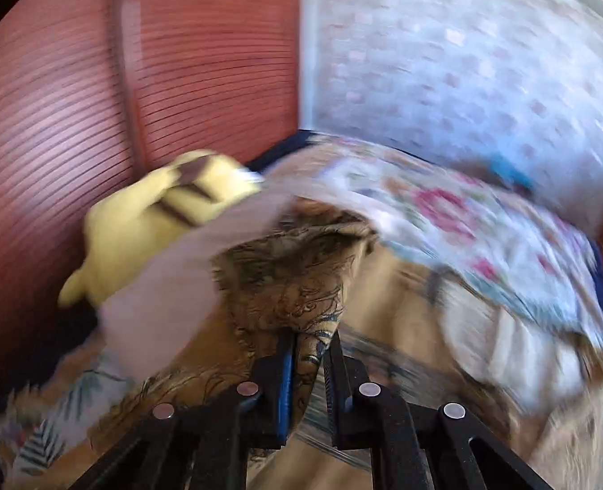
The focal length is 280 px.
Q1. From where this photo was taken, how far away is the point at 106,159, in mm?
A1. 505 mm

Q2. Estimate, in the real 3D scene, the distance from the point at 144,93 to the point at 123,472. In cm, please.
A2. 71.0 cm

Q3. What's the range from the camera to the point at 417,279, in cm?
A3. 21.5 cm

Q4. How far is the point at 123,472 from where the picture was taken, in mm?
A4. 37 mm

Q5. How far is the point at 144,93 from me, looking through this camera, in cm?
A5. 50.7 cm

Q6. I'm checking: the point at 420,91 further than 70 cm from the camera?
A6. Yes

